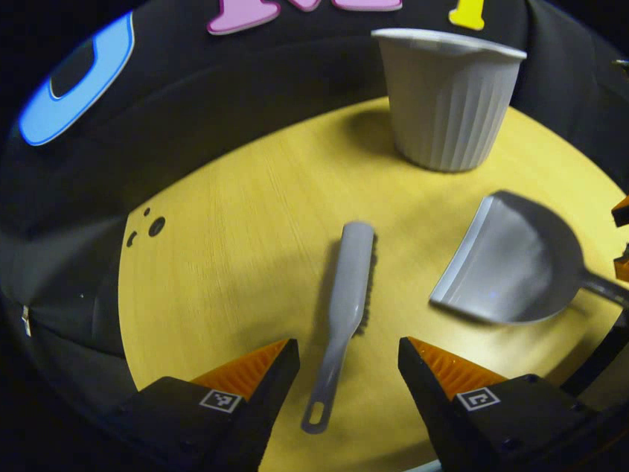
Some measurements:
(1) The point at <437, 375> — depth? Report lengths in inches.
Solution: That's 3.1 in.
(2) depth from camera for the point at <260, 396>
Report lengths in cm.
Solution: Approximately 7.3 cm.
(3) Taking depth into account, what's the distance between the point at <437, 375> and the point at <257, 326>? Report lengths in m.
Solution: Just about 0.215 m.
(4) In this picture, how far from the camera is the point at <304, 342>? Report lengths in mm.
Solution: 229 mm, roughly.
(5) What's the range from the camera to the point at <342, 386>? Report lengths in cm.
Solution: About 19.6 cm.
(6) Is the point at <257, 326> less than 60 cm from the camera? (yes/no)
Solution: yes
